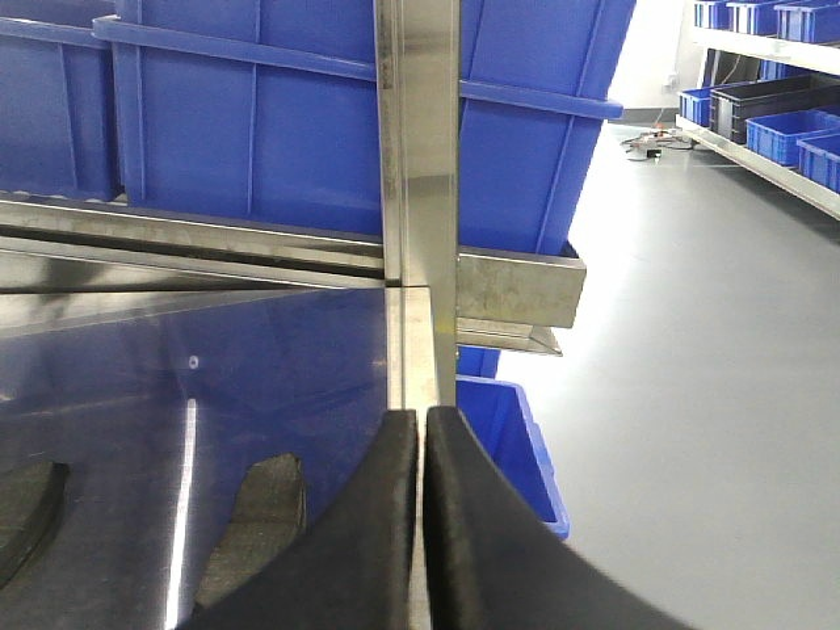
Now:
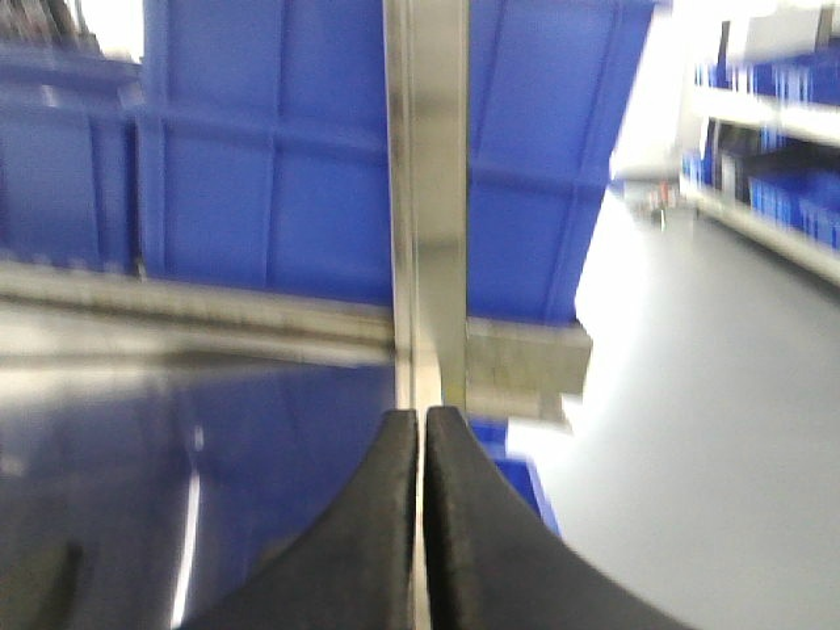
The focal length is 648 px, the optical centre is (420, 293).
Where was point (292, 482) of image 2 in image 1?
[282, 404]
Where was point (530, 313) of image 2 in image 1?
[522, 242]
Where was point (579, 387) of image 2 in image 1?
[570, 316]
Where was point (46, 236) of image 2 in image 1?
[24, 167]
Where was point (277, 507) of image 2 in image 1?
[267, 427]
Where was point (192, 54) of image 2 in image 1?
out of view
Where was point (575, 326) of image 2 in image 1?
[568, 252]
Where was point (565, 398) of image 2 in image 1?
[555, 327]
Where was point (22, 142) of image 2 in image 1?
out of view
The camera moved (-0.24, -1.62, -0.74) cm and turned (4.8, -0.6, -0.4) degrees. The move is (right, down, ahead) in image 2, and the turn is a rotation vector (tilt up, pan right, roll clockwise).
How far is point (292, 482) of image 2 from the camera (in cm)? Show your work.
In image 1: (282, 404)
Lens distortion: small
Without the rotation = (282, 404) rotated by (-4.8, 0.6, 0.4) degrees = (286, 460)
Parallax in y = 460 - 482 = -22 px
Pixels from centre = 460 - 293 = 167 px
Depth = (focal length × move down - pixels from centre × move ahead) / parallax = (648 × (-1.62) - 167 × (-0.74)) / (-22) = (-1049.76 - (-123.58)) / (-22) = -926.18 / (-22) = 42.1 cm
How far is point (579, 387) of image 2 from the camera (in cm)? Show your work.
In image 1: (570, 316)
Lens distortion: small
Without the rotation = (570, 316) rotated by (-4.8, 0.6, 0.4) degrees = (578, 372)
Parallax in y = 372 - 387 = -15 px
Pixels from centre = 372 - 293 = 79 px
Depth = (focal length × move down - pixels from centre × move ahead) / parallax = (648 × (-1.62) - 79 × (-0.74)) / (-15) = (-1049.76 - (-58.46)) / (-15) = -991.3 / (-15) = 66.1 cm
